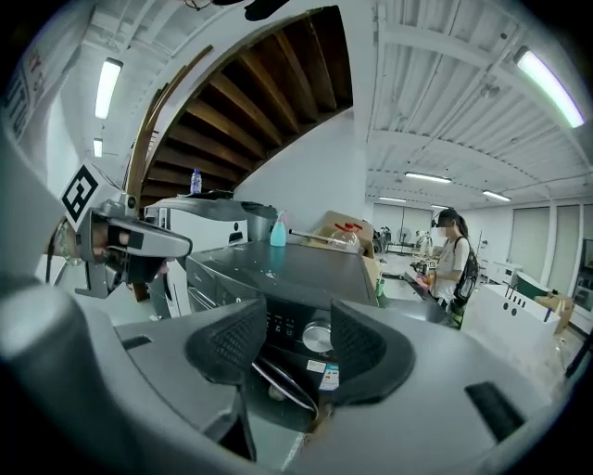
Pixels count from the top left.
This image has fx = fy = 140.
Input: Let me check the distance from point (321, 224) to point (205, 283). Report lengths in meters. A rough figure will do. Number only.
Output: 1.52
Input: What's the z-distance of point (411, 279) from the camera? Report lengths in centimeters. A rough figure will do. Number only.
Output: 111
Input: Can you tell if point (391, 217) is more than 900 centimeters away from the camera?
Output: nope
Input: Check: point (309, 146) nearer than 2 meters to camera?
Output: yep
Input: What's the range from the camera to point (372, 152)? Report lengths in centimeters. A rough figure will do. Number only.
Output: 264
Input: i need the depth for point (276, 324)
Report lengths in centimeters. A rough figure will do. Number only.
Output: 27
